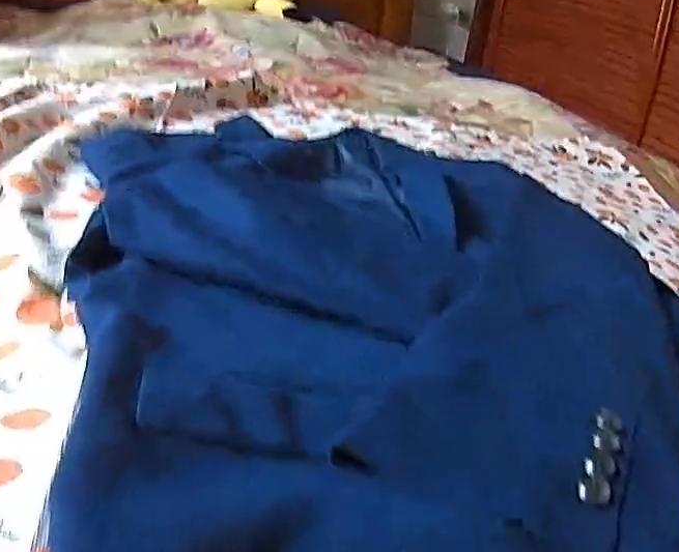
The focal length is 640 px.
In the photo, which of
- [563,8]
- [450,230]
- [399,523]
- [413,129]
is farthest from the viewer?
[563,8]

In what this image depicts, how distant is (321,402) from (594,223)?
39.4cm

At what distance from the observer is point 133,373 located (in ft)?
0.700

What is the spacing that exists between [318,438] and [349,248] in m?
0.177

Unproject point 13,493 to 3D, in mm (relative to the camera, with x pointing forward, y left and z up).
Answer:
(162, 95, -62)

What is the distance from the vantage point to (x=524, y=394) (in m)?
0.245

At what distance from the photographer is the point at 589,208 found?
2.339 feet

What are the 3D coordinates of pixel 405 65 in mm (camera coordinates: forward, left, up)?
(1521, -177, 522)

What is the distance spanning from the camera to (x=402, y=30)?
2.019 m

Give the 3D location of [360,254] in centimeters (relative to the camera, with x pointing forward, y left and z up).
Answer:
(37.2, -1.2, 1.3)

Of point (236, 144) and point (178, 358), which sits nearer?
point (178, 358)

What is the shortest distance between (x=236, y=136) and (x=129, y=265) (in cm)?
27.8

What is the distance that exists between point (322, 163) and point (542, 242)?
0.204 m

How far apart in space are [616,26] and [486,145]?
74.8 cm

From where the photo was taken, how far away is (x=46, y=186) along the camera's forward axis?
419 millimetres

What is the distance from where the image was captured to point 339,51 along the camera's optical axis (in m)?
1.538

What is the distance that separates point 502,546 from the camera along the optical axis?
0.579 ft

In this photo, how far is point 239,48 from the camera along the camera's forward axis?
1290mm

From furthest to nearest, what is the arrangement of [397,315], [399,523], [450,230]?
[450,230], [397,315], [399,523]

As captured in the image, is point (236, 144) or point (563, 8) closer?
point (236, 144)

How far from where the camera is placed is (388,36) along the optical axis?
78.80 inches

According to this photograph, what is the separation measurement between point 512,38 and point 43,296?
1695mm

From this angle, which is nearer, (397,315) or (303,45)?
(397,315)
